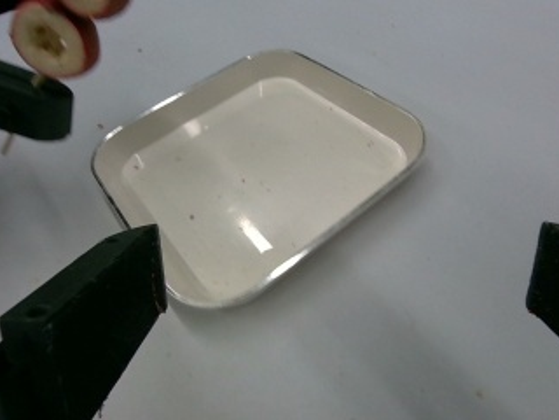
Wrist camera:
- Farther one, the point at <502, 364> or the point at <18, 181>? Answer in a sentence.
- The point at <18, 181> is farther.
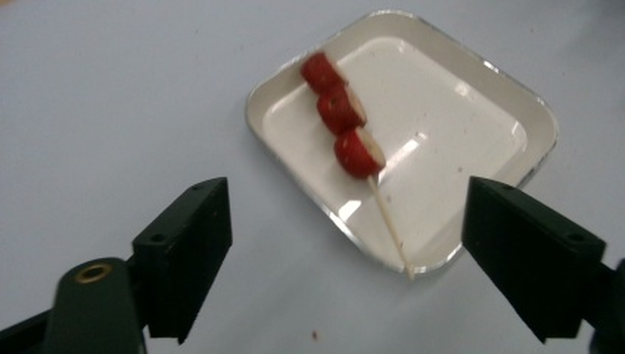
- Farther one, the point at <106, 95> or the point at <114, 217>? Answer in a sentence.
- The point at <106, 95> is farther.
